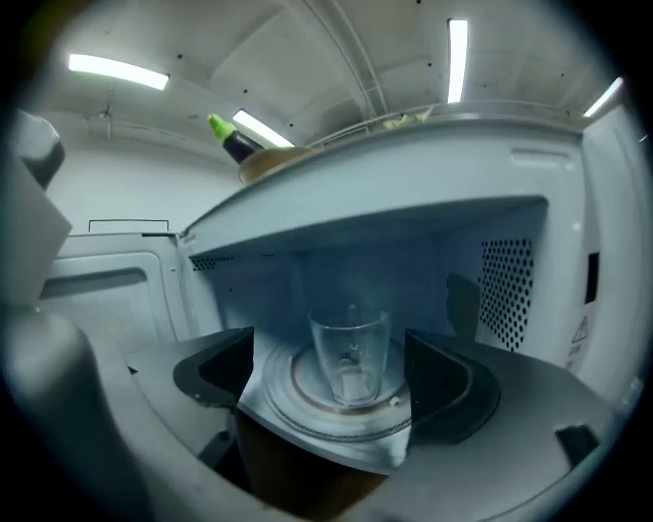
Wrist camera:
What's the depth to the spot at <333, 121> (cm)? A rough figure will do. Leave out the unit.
238
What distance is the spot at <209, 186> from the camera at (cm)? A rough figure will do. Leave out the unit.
239
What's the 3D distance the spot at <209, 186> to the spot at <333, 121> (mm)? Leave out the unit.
2675
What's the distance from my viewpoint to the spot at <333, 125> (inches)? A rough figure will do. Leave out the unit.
98
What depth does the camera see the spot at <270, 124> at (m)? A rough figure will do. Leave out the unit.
2.10
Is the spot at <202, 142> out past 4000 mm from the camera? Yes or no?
no
